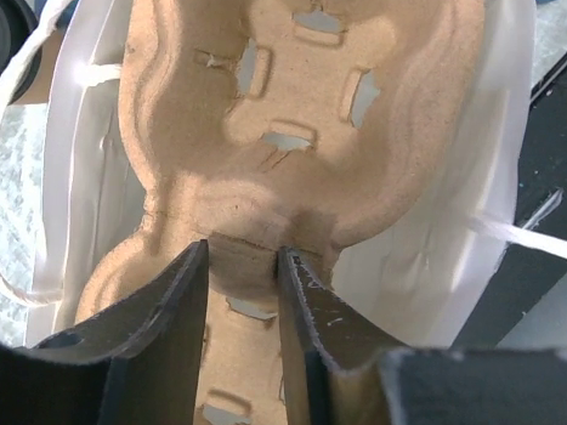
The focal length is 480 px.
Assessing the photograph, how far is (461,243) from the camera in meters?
0.149

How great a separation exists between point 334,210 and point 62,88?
3.90 inches

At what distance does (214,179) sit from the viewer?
154 mm

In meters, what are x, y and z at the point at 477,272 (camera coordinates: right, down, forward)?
(0.060, 0.019, 0.151)

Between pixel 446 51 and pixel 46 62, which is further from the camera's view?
pixel 46 62

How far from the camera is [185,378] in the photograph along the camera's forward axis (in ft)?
0.353

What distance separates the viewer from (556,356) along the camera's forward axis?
3.4 centimetres

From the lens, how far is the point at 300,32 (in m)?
0.174

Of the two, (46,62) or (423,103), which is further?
(46,62)

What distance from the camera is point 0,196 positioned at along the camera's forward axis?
1.347 ft

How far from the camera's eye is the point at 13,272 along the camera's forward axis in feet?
1.376

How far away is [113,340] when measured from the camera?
7.4cm

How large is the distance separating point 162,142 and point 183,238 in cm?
3.2

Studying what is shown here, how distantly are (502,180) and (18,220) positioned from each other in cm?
40.5

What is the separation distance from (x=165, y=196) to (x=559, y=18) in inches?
14.86

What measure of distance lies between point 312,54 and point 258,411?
0.465ft

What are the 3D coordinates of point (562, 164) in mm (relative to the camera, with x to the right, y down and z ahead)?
(229, -40, 395)

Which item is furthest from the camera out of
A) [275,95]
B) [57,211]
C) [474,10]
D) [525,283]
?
[525,283]

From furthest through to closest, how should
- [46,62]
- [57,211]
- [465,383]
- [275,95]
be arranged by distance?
[46,62] → [275,95] → [57,211] → [465,383]

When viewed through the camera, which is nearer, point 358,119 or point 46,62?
point 358,119

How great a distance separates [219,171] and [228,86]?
0.124 feet

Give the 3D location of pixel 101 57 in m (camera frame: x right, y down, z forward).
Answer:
(-0.061, -0.052, 0.155)

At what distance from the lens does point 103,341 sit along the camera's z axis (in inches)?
2.88
